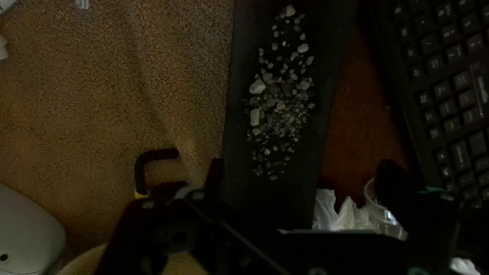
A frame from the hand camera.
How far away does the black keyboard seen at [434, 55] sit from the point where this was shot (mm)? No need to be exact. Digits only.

250

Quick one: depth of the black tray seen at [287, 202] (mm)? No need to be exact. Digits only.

294

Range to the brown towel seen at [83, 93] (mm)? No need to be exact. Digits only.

279

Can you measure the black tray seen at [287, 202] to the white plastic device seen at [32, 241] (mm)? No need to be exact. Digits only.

255

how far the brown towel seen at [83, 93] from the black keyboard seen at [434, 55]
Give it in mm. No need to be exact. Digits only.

331

